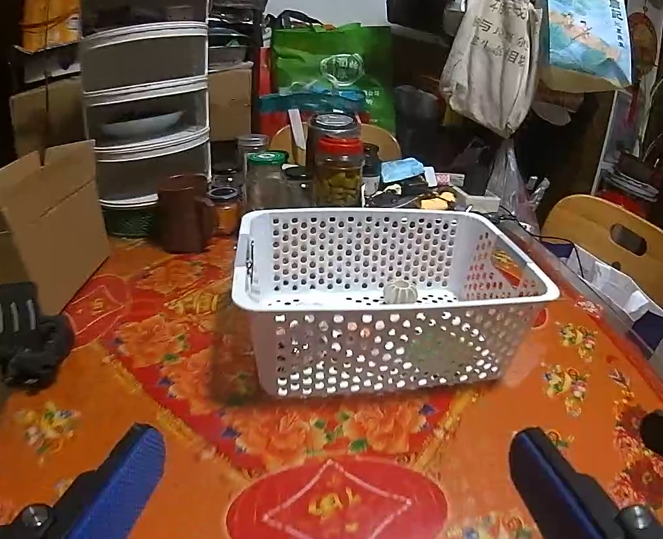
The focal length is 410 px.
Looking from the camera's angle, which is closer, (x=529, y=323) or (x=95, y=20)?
(x=529, y=323)

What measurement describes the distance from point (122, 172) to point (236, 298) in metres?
0.465

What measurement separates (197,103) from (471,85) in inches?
25.79

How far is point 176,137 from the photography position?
0.648 metres

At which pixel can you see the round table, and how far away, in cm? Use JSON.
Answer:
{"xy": [348, 514], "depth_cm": 28.4}

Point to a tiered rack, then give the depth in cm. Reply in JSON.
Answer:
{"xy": [149, 62], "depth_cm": 55.3}

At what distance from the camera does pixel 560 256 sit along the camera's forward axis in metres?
0.824

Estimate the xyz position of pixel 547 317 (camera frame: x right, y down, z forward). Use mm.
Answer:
(316, 64, 540)

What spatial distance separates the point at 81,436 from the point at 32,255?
237mm

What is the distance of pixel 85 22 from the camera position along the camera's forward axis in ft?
1.673

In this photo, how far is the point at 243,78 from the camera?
3.288 ft

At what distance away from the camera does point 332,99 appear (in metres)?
1.141

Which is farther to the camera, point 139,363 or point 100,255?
point 100,255

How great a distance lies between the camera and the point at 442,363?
14.68 inches

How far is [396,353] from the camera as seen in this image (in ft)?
1.154

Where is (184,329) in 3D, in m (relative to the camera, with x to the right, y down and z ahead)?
(-0.178, 0.070, 0.471)

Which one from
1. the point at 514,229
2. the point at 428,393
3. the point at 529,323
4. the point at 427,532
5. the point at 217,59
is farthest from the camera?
the point at 217,59

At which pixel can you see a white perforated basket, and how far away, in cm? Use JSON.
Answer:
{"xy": [282, 271], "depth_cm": 51.5}

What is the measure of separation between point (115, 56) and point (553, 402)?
780mm

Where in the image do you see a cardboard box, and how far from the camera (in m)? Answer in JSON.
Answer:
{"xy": [30, 221], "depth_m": 0.399}

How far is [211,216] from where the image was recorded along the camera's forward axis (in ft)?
2.050
